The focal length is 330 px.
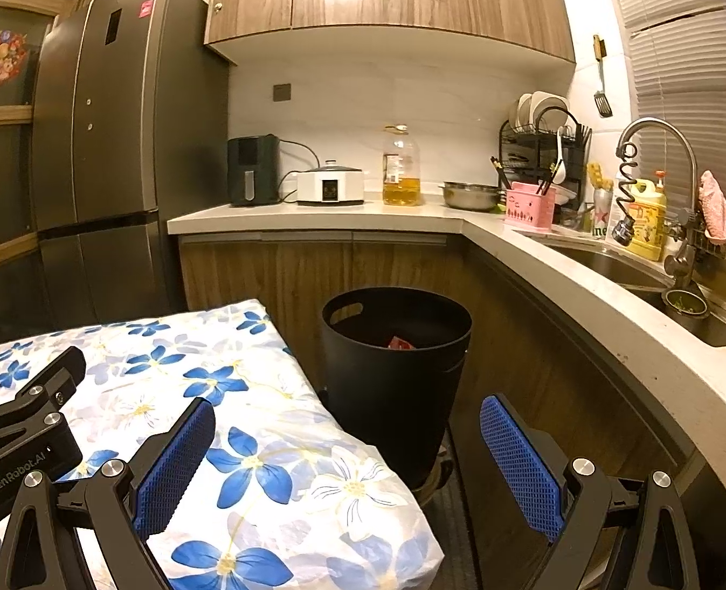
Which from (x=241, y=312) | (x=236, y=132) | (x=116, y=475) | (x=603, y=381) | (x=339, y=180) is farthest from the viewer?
(x=236, y=132)

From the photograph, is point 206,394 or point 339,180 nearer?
point 206,394

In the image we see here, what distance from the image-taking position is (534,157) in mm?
1299

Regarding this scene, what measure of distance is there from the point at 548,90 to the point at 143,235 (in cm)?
180.2

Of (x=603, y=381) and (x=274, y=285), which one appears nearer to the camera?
(x=603, y=381)

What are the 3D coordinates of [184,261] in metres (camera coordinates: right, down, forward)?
(-0.622, -0.123, 1.027)

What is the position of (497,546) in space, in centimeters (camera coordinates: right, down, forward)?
(29.5, 52.6, 49.8)

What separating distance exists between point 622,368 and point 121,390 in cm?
64.5

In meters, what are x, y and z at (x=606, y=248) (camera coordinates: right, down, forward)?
(0.770, -0.156, 0.818)

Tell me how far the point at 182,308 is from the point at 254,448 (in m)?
0.951

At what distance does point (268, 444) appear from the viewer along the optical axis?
31.1 cm

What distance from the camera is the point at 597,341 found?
1.119ft

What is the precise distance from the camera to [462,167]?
1.422 m

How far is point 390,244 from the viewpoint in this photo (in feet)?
3.287

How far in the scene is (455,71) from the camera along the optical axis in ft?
4.109

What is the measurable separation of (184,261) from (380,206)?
735 mm

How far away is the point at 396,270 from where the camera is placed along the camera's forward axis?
1.030 meters

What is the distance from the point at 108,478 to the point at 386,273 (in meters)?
0.995

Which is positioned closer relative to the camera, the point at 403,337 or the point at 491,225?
the point at 403,337

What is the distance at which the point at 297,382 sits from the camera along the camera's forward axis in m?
0.446

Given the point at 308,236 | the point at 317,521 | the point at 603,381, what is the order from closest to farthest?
the point at 317,521, the point at 603,381, the point at 308,236

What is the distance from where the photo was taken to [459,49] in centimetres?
107.8

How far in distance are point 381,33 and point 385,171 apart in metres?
0.595
